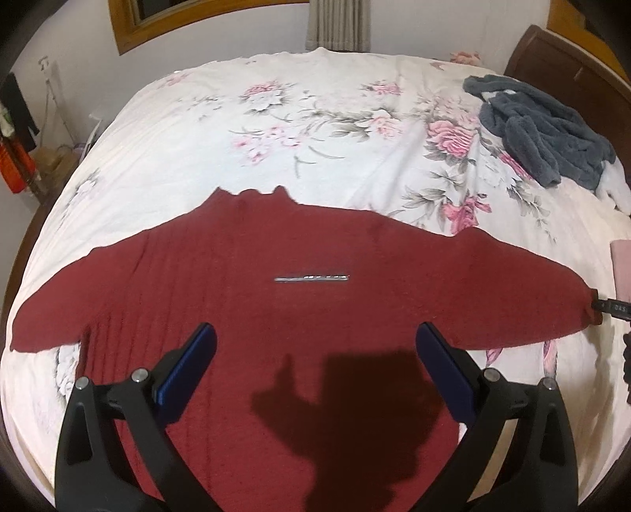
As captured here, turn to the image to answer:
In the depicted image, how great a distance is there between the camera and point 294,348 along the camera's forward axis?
236mm

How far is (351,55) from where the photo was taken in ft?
2.53

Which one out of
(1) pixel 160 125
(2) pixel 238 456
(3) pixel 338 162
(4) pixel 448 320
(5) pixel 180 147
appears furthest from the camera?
(1) pixel 160 125

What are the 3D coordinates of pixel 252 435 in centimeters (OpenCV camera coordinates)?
(-6.3, 17.0, 18.3)

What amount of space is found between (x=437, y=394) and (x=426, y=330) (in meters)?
0.16

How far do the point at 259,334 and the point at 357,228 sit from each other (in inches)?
7.02

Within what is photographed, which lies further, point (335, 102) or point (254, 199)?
point (335, 102)

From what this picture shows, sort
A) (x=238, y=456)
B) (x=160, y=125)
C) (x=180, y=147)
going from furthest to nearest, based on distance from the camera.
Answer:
(x=160, y=125) → (x=180, y=147) → (x=238, y=456)

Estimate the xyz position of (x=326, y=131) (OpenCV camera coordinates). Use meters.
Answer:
(0.019, -0.272, 0.464)

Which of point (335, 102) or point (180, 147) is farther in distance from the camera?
point (335, 102)

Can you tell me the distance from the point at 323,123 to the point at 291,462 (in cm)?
58.9

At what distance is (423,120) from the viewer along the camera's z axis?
474 mm

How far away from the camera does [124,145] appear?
49.6cm

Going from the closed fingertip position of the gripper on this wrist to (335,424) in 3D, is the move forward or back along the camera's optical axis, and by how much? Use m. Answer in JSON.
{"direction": "forward", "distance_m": 0.060}

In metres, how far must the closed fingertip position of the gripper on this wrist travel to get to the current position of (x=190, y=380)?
0.07

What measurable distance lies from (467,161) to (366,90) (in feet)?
1.31

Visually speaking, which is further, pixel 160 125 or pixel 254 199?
pixel 160 125

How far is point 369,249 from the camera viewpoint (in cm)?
29.8

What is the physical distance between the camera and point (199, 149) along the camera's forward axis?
46.0cm

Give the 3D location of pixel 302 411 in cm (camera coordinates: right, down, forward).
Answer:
(-1.4, 14.6, 19.8)

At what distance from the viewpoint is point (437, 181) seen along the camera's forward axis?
371mm

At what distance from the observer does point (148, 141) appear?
49.4 centimetres

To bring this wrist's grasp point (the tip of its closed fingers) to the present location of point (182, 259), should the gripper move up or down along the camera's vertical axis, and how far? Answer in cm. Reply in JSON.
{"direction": "up", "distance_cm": 3.4}

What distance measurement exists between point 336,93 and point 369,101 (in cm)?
10.0

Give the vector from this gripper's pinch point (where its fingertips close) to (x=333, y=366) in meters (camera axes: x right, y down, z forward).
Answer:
(0.016, 0.071, 0.093)

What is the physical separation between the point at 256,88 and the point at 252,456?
870 millimetres

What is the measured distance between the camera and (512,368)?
203 millimetres
